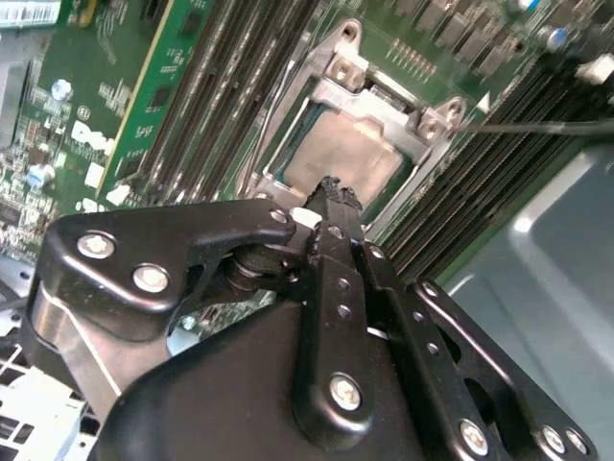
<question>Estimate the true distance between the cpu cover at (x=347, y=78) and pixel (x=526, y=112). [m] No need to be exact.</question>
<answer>0.08</answer>
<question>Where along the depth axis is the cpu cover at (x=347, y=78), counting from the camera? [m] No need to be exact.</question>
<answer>0.15</answer>
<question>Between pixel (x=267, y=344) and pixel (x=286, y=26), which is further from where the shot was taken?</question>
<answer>pixel (x=286, y=26)</answer>
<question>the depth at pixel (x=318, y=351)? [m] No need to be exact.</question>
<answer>0.07</answer>
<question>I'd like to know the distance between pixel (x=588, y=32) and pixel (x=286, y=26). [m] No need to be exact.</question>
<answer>0.12</answer>
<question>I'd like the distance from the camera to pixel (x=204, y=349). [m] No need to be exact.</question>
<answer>0.07</answer>
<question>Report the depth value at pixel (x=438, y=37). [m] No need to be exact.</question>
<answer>0.15</answer>
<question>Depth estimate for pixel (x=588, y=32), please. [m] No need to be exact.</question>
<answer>0.15</answer>
